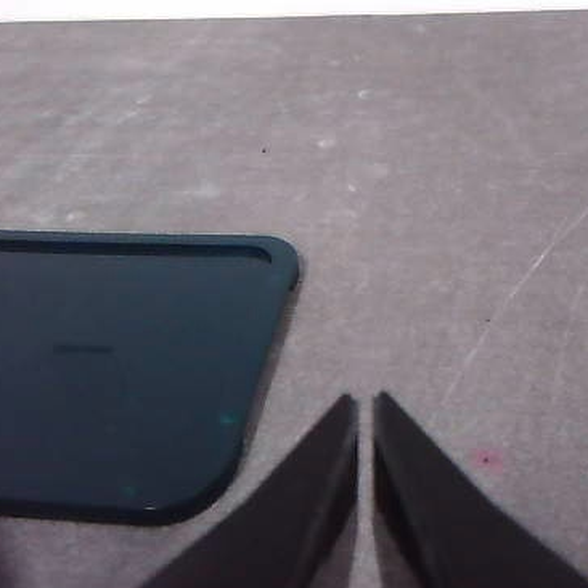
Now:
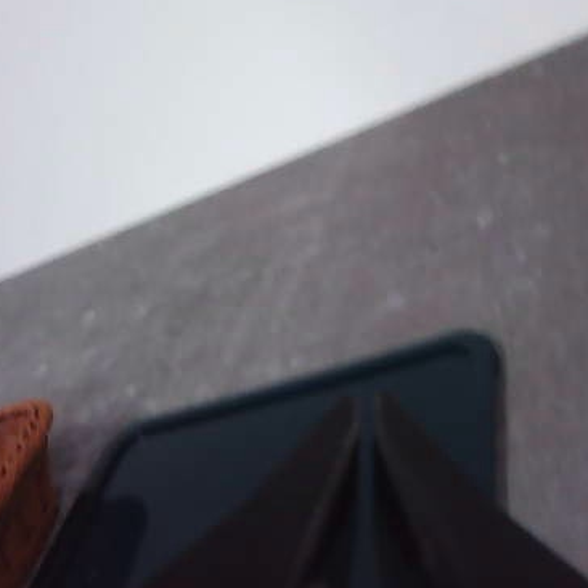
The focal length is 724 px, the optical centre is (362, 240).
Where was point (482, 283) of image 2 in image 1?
[304, 200]
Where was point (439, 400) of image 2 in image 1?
[223, 296]
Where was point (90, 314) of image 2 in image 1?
out of view
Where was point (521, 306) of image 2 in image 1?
[336, 231]
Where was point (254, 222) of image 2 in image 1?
[73, 67]
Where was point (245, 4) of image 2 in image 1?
out of view
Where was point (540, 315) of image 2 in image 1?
[352, 246]
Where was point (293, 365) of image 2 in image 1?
[69, 220]
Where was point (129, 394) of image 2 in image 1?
out of view
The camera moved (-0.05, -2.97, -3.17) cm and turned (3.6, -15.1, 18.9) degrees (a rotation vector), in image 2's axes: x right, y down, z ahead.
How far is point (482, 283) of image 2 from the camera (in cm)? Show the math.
In image 1: (304, 200)
Lens distortion: small
With the camera's turn undone = (304, 200) rotated by (-3.6, 15.1, -18.9) degrees = (490, 234)
Parallax in y = 234 - 283 = -49 px
Pixels from centre = 234 - 240 = -6 px
Depth = (focal length · move down - pixels from centre · move ahead) / parallax = (724 · (-2.97) - (-6) · (-3.17)) / (-49) = (-2150.28 - 19.02) / (-49) = -2169.3 / (-49) = 44.3 cm
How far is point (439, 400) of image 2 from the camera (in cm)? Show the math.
In image 1: (223, 296)
Lens distortion: small
With the camera's turn undone = (223, 296) rotated by (-3.6, 15.1, -18.9) degrees = (445, 351)
Parallax in y = 351 - 400 = -49 px
Pixels from centre = 351 - 240 = 111 px
Depth = (focal length · move down - pixels from centre · move ahead) / parallax = (724 · (-2.97) - 111 · (-3.17)) / (-49) = (-2150.28 - (-351.87)) / (-49) = -1798.41 / (-49) = 36.7 cm
